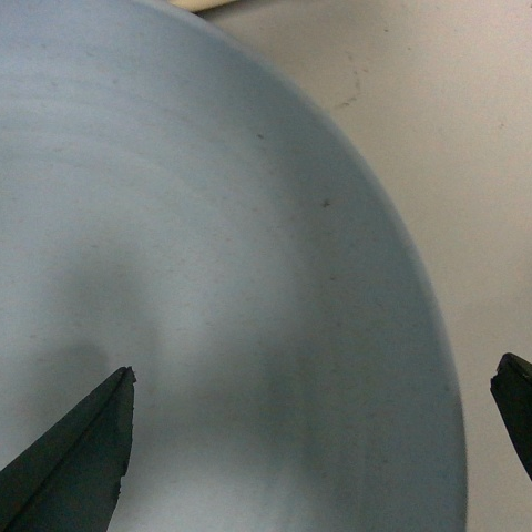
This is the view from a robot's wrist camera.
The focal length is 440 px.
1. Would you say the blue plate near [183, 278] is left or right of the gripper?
Left, judging by the image.
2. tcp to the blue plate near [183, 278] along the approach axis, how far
Around 2.0 centimeters forward.
